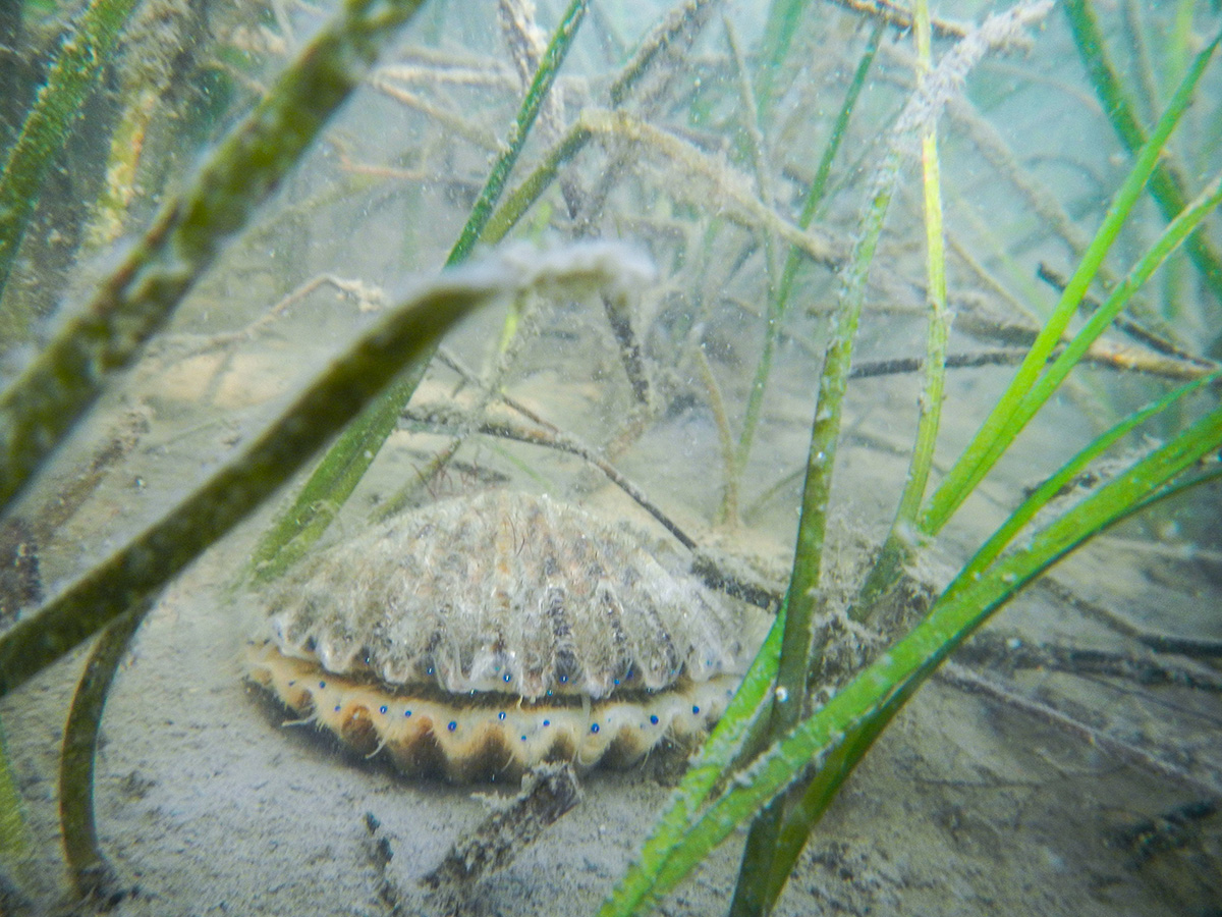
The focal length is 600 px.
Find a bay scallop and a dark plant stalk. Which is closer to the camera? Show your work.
Bay scallop: at (500, 642), depth ~ 7.3 cm
Dark plant stalk: at (795, 255), depth ~ 12.9 cm
Depths: 7.3 < 12.9
Answer: bay scallop
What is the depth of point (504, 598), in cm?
7.6
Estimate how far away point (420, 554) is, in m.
0.078
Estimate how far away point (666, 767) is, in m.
0.077
